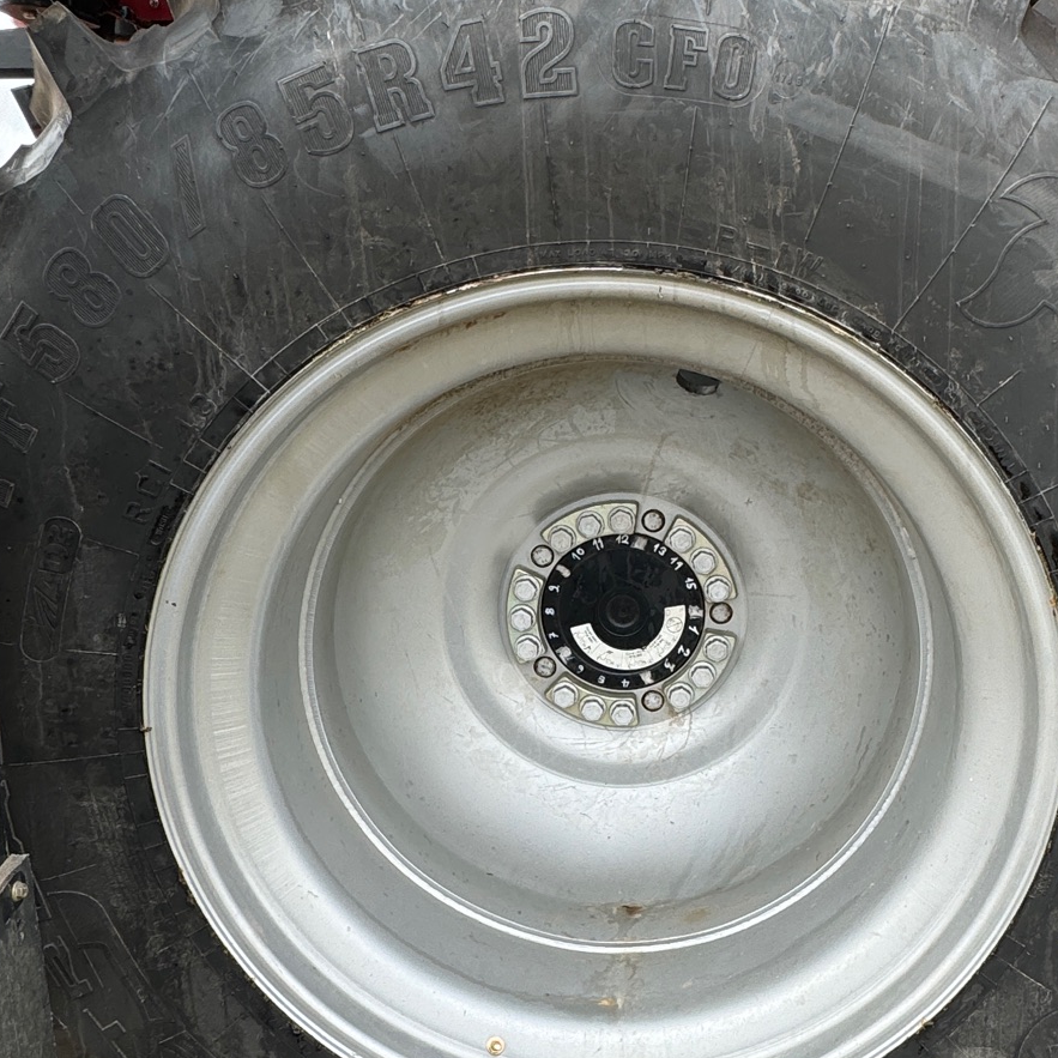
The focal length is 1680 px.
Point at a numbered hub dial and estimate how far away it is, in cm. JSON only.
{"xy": [622, 612], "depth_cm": 228.4}
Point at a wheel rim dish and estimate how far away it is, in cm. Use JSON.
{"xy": [548, 823], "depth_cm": 230.9}
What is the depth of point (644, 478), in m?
2.29
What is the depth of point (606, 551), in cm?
226.7
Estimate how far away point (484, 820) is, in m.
2.31
